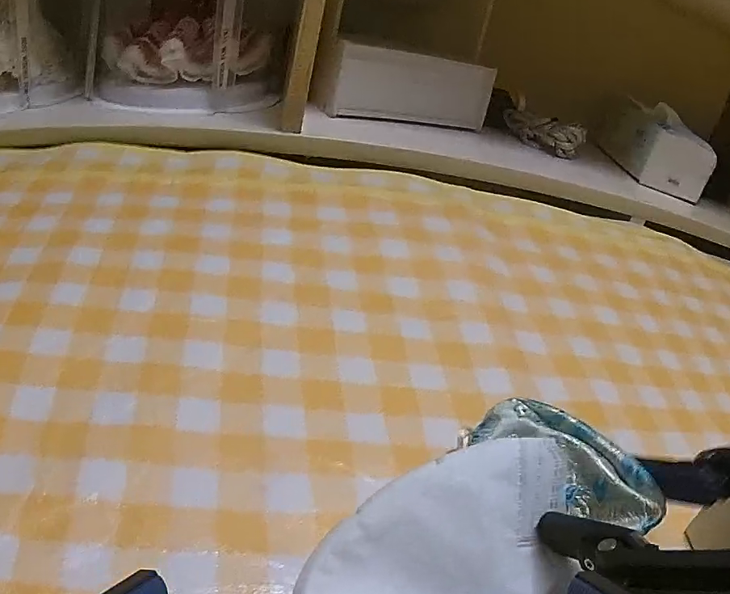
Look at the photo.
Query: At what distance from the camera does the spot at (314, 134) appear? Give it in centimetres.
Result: 51.0 cm
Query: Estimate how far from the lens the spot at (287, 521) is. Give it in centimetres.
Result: 22.4 cm
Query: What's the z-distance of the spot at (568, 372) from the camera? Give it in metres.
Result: 0.347 m
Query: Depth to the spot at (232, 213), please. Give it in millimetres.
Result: 404 mm
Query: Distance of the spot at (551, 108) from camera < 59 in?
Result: yep
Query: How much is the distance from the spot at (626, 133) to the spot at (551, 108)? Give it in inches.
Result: 4.3 in
